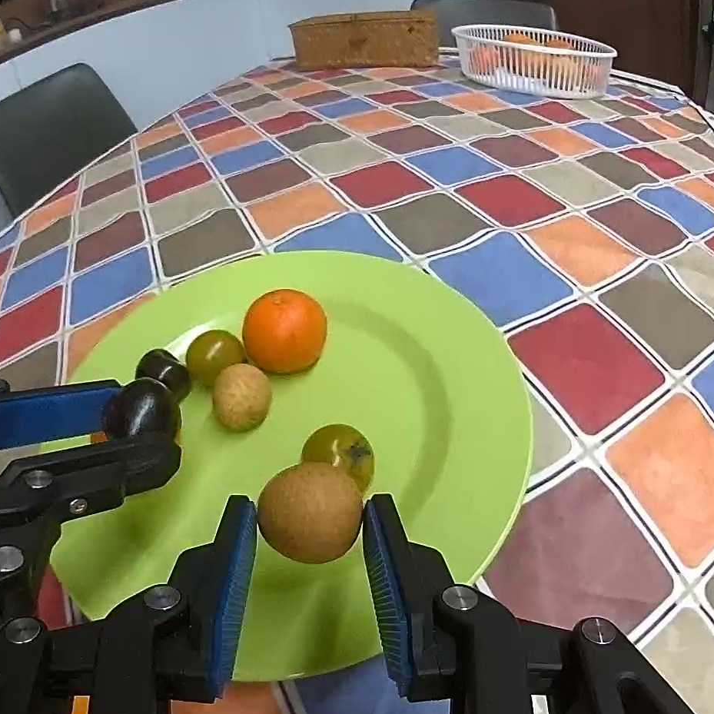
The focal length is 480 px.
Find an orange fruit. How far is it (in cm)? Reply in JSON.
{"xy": [283, 324], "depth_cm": 20.9}
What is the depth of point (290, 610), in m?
0.144
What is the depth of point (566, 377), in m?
0.205
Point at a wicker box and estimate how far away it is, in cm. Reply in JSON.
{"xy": [380, 36], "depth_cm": 64.4}
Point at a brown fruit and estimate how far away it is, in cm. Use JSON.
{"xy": [308, 508], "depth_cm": 11.4}
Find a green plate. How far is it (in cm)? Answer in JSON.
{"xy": [415, 366], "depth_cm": 21.3}
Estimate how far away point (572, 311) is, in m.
0.233
